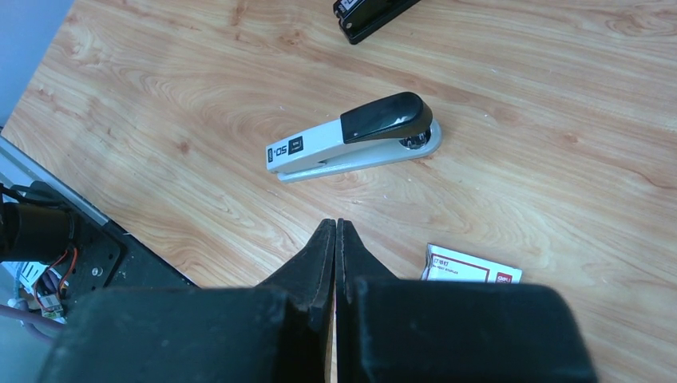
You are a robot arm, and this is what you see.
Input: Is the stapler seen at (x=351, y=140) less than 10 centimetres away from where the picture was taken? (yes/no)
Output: no
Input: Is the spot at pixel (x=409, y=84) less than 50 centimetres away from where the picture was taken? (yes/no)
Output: yes
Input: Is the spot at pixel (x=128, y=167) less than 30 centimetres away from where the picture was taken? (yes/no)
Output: no
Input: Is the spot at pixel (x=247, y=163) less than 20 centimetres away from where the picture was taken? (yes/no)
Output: no
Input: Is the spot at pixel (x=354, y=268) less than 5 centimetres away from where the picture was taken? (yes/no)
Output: no
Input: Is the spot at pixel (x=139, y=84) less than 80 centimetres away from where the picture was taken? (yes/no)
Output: yes
